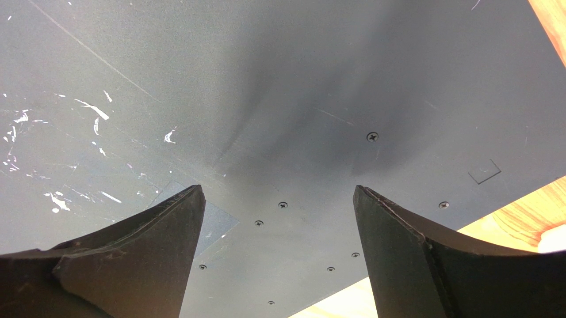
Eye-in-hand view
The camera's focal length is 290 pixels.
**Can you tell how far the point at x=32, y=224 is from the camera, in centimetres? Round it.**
20

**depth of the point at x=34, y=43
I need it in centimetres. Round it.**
13

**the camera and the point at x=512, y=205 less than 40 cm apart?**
Yes

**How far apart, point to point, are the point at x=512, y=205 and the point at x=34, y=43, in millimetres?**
329

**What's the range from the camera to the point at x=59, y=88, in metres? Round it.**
0.14

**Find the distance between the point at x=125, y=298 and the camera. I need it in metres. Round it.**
0.08

